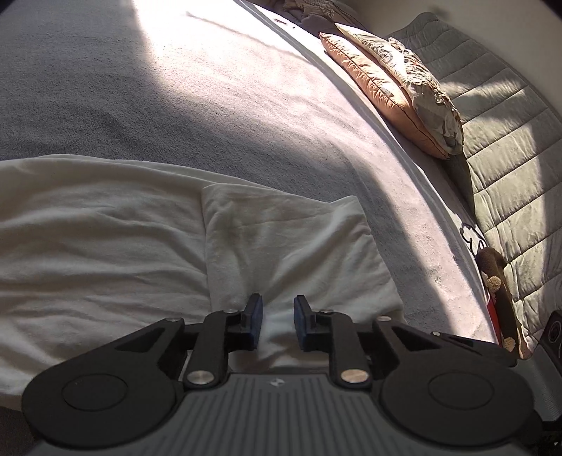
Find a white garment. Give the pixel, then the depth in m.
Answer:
(105, 246), 0.120 m

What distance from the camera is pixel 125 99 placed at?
18.0cm

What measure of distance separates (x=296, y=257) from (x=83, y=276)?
0.145m

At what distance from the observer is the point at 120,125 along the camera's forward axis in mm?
164

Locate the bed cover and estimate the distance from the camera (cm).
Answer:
(211,105), 24.4 cm

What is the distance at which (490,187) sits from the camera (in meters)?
0.709

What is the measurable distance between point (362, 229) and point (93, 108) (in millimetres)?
269

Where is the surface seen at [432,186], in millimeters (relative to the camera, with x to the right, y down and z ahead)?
(430, -143, 618)

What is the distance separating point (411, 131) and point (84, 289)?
0.859 m

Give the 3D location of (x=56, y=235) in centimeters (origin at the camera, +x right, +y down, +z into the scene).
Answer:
(-11.6, -0.1, 10.1)

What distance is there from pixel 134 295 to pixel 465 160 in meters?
1.099

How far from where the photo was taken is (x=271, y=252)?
7.35 inches

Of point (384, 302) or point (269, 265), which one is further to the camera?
point (384, 302)

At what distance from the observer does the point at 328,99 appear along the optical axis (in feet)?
1.561

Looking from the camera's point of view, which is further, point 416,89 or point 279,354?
point 416,89

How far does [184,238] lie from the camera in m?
0.152

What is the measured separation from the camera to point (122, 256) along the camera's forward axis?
124 mm

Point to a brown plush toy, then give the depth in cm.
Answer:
(499, 281), 49.1 cm

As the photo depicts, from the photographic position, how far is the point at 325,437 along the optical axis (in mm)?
41

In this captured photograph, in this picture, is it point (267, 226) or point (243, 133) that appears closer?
point (267, 226)

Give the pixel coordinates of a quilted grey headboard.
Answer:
[509,140]
